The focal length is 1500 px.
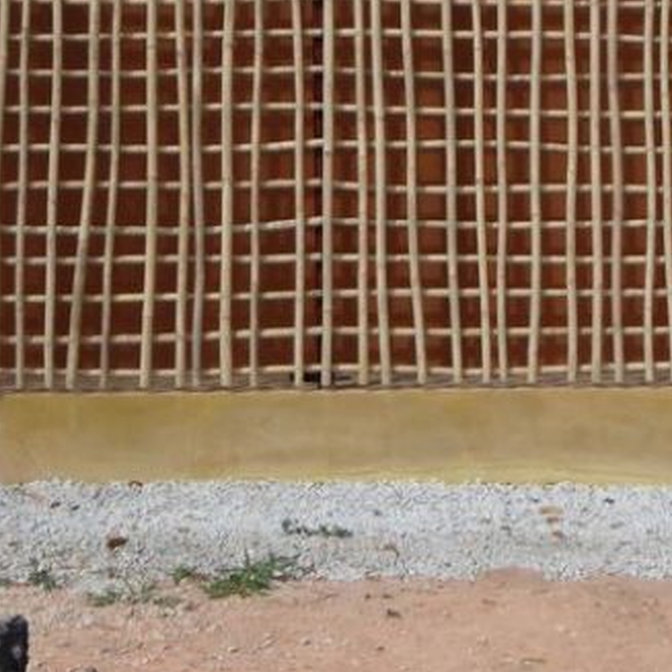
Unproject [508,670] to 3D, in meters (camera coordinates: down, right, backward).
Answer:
(0.78, 0.40, -3.58)

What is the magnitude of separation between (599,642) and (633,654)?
111 mm

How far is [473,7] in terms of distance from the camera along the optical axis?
4.99 metres

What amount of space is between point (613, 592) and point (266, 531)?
109 cm

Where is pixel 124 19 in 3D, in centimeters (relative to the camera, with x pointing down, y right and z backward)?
(-108, -72, -505)

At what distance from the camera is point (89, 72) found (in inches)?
194

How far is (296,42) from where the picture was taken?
496 centimetres

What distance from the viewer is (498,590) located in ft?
13.7

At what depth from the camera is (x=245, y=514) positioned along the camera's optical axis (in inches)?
189

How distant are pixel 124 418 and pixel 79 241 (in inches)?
24.3

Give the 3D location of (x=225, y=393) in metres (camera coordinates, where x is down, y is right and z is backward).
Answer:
(0.19, -0.38, -5.10)

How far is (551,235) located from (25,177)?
1809 mm

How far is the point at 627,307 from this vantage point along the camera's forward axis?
524 centimetres

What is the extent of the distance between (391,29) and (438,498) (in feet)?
5.16

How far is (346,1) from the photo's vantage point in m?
5.02

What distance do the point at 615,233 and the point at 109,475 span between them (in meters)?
1.90

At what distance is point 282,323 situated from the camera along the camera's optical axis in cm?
521

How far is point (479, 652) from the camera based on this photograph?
370 centimetres
